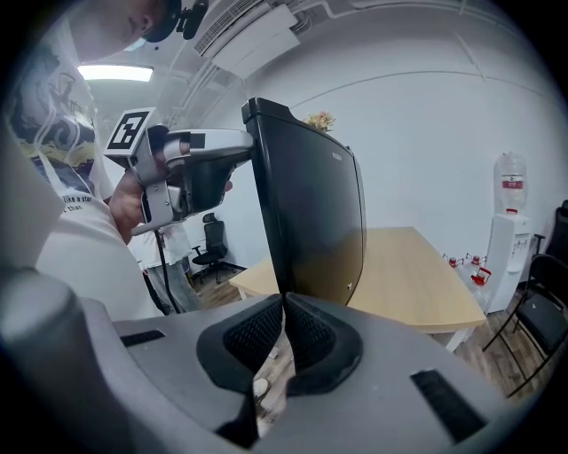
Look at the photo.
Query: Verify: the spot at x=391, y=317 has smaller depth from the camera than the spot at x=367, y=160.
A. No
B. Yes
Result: B
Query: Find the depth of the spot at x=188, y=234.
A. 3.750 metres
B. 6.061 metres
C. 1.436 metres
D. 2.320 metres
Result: D
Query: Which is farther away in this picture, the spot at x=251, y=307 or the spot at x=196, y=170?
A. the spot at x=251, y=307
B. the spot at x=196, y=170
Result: B
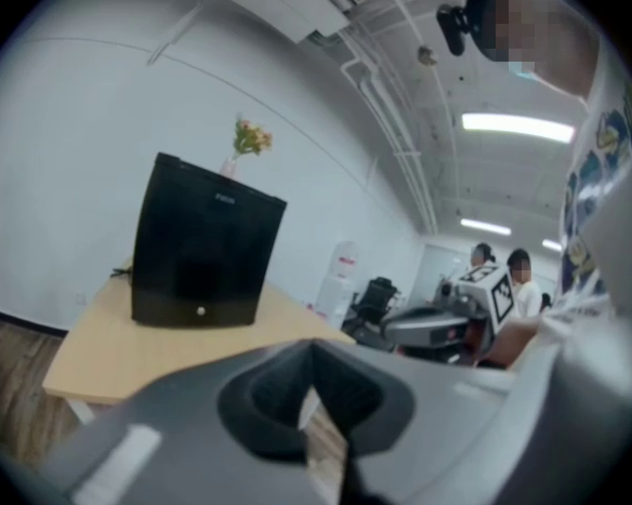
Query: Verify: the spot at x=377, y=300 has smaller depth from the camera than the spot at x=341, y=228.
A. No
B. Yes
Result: A
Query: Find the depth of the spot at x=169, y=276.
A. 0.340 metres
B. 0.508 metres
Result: A
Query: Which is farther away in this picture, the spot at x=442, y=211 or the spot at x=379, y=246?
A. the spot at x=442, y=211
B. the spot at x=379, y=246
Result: A
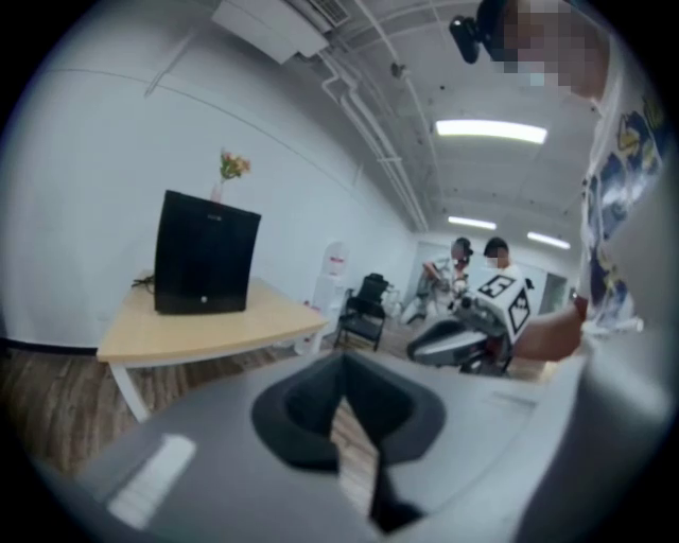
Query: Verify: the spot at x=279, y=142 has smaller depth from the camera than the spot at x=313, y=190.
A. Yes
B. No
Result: A
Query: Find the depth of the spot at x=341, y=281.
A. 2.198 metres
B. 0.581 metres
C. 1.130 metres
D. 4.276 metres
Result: A
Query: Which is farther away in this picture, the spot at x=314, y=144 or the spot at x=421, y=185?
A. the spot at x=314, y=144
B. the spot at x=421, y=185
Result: B
